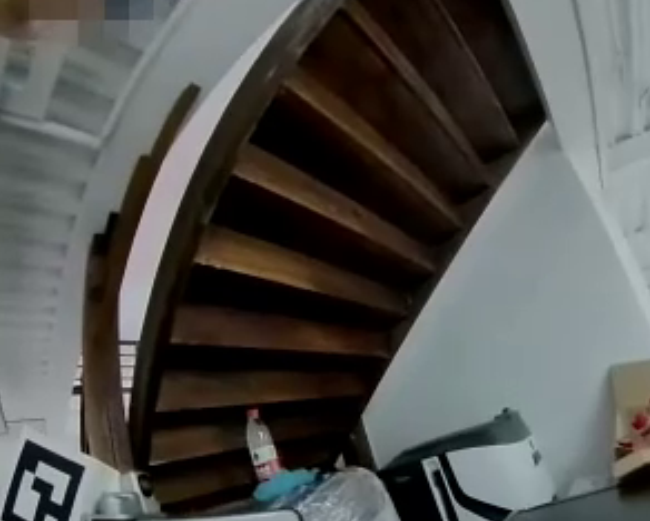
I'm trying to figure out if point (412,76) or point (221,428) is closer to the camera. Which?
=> Point (412,76).
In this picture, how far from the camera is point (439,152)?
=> Approximately 150cm.
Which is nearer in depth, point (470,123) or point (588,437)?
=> Point (588,437).
